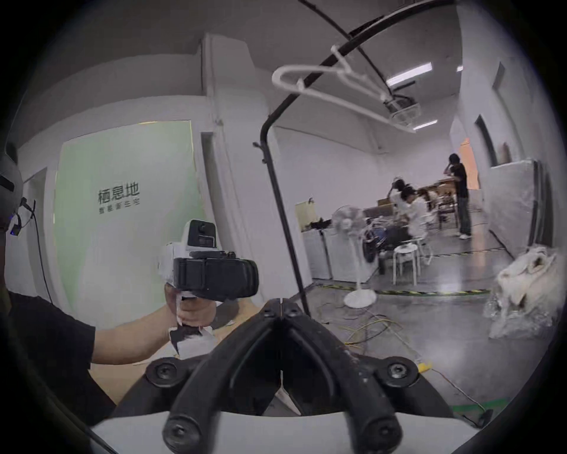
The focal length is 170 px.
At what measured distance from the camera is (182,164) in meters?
0.980

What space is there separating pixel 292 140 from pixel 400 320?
149.07 inches

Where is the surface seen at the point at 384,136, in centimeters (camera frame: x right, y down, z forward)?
(443.1, -399.7, 578.4)

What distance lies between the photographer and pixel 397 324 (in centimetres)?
110.9

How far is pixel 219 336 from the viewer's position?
60.6 centimetres

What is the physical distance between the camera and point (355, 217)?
1710 mm

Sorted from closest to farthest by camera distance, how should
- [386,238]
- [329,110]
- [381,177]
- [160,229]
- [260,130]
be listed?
[160,229] < [260,130] < [386,238] < [329,110] < [381,177]

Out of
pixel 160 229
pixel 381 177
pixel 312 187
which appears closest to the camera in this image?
pixel 160 229

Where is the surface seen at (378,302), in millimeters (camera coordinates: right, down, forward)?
(1056, 835, 1556)

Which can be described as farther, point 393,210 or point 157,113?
point 393,210

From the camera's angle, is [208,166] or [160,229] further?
[208,166]

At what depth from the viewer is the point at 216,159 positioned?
169.4cm

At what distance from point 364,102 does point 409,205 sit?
556.3cm

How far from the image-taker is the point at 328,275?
2.576 metres

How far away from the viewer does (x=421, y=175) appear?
4883mm

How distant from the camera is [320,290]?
7.644 ft

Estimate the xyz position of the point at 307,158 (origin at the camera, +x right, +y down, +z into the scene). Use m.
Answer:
(0.566, -1.611, 3.717)

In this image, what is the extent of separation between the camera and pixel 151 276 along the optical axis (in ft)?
2.543

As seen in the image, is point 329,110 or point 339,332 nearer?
point 339,332

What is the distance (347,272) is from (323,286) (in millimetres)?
427

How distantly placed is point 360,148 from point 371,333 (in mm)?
6453

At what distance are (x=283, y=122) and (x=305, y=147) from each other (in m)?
0.805

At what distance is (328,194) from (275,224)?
2378mm
